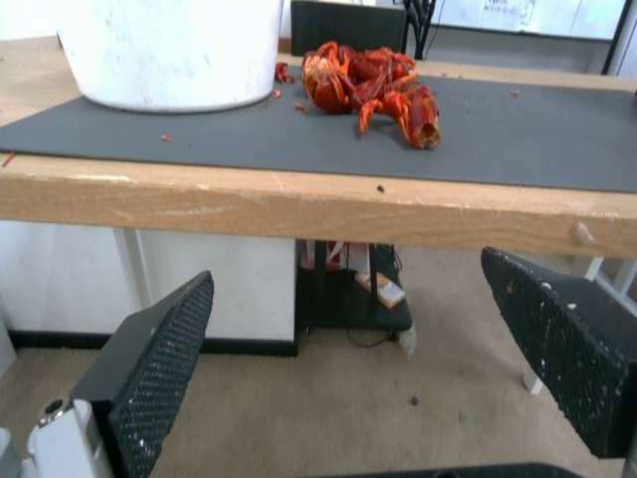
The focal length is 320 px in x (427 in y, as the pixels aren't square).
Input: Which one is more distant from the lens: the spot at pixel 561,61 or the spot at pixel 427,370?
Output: spot at pixel 561,61
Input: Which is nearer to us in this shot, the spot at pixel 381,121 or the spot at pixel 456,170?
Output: spot at pixel 456,170
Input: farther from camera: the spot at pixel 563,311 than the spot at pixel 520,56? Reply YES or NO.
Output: NO
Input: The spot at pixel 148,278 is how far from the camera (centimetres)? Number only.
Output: 100.6
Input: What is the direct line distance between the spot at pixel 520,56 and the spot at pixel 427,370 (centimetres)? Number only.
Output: 265.8
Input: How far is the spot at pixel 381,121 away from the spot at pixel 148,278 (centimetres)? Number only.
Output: 93.8
